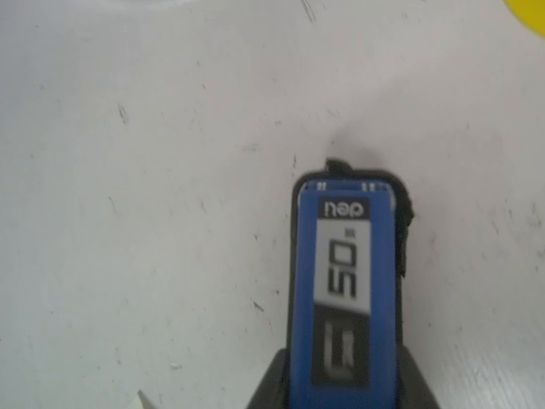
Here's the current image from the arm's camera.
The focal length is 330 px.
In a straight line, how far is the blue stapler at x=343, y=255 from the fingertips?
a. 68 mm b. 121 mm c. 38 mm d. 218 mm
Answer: c. 38 mm
